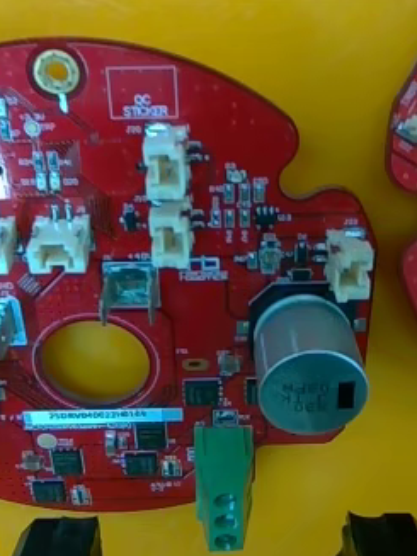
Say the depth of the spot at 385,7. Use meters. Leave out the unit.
0.099
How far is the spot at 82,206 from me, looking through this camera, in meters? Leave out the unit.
0.099
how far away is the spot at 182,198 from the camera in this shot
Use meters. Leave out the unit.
0.096
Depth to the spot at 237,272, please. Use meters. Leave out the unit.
0.106
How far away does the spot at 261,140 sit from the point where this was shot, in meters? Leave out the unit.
0.093
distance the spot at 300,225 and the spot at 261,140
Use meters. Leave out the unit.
0.015
